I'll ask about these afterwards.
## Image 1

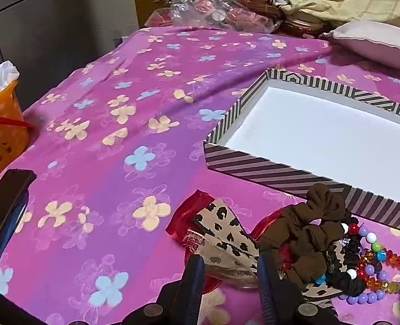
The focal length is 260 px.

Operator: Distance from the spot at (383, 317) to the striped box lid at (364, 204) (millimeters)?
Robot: ~107 millimeters
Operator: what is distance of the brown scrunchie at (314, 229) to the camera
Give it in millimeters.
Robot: ~158 millimeters
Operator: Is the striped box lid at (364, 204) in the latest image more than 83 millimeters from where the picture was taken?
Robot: yep
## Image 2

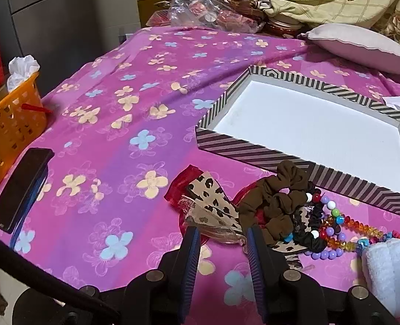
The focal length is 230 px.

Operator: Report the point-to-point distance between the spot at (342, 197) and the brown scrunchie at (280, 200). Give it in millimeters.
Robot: ~111 millimeters
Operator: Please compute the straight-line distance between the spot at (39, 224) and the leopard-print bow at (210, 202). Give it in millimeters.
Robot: ~236 millimeters
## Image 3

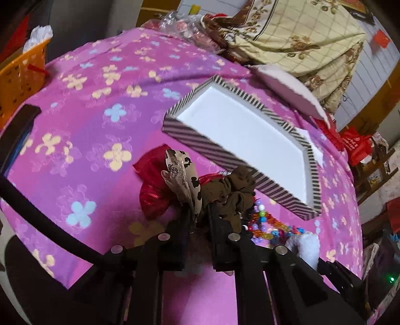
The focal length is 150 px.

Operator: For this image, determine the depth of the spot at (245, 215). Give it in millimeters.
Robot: ~192 millimeters
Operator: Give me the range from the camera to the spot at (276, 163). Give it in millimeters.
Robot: ~297 millimeters
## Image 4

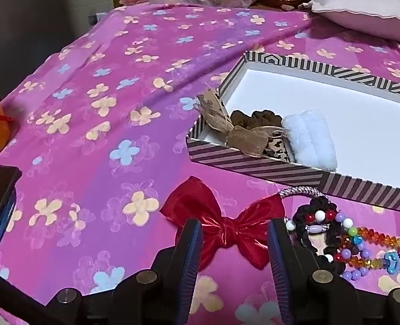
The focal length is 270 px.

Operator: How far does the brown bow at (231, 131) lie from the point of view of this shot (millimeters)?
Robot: ~276 millimeters
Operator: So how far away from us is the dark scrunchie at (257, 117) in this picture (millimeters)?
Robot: ~318 millimeters
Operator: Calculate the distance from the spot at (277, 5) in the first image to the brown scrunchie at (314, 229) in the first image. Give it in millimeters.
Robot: ~901 millimeters
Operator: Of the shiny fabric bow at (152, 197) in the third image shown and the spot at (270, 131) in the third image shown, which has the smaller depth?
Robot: the shiny fabric bow at (152, 197) in the third image shown
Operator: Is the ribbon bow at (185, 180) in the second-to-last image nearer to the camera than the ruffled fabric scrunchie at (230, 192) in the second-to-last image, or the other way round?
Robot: the ribbon bow
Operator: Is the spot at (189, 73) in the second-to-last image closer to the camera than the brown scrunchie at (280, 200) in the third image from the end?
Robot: nope
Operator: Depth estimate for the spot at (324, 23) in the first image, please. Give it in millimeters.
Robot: ~746 millimeters
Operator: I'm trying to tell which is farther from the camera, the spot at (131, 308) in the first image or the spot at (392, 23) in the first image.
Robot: the spot at (392, 23) in the first image
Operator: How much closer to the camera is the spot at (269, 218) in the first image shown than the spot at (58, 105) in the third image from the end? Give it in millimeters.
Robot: 266 millimeters
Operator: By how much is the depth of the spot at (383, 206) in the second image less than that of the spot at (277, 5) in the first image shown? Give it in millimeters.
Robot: 571 millimeters
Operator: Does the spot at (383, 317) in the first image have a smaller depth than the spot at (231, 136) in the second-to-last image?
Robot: yep
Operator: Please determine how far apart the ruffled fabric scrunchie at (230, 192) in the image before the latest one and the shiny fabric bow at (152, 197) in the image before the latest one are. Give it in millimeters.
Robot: ~83 millimeters
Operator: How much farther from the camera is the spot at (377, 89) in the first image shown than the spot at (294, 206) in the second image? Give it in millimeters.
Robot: 238 millimeters
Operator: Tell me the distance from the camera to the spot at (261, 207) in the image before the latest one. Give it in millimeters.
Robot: ~190 millimeters
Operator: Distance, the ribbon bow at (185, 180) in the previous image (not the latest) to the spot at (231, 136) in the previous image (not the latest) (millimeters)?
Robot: ~195 millimeters
